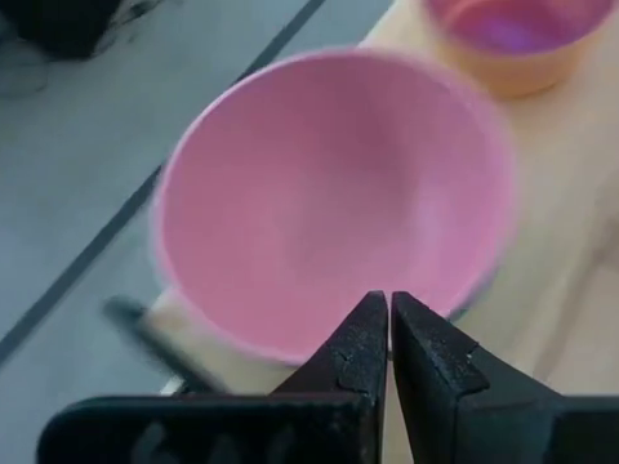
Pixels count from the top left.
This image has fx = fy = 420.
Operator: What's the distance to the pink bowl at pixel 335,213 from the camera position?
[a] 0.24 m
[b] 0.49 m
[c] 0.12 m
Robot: [a] 0.24 m
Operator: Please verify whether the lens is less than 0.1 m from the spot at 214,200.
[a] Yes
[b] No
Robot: [b] No
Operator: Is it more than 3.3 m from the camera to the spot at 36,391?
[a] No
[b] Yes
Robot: [a] No
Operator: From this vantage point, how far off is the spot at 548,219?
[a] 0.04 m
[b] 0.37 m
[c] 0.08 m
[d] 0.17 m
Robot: [b] 0.37 m
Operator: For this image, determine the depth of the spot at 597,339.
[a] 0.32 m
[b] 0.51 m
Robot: [a] 0.32 m
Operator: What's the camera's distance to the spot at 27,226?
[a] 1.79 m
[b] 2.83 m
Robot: [a] 1.79 m
